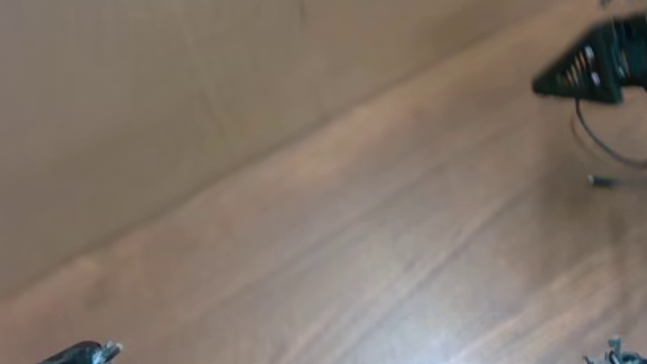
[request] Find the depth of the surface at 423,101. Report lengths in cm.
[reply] About 76.1 centimetres.
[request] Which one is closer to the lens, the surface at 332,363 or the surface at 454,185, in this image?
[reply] The surface at 332,363.
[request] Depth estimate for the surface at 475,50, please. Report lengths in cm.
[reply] About 80.5 centimetres.
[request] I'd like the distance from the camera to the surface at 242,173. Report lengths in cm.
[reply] About 73.4 centimetres.
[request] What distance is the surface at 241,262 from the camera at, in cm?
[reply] About 65.5 centimetres.
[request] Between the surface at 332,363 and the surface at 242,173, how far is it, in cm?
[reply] About 29.9 centimetres.
